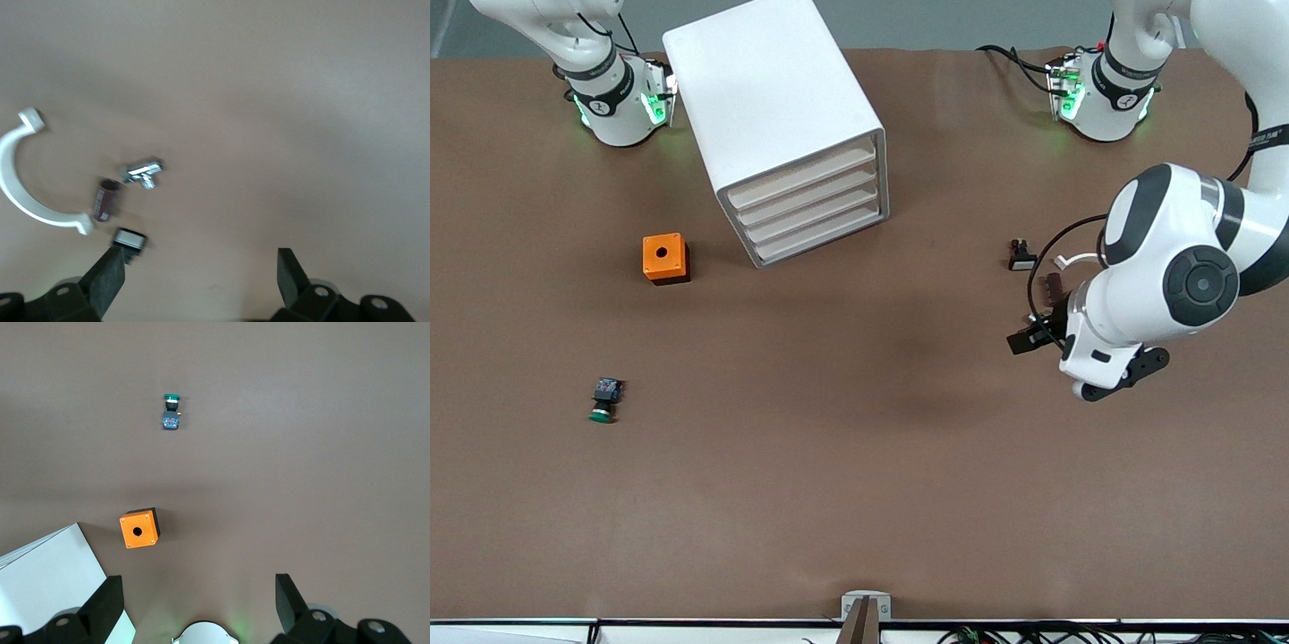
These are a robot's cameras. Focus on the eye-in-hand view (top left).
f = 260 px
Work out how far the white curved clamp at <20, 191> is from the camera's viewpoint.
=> 39.7 centimeters
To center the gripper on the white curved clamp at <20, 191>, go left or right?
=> left
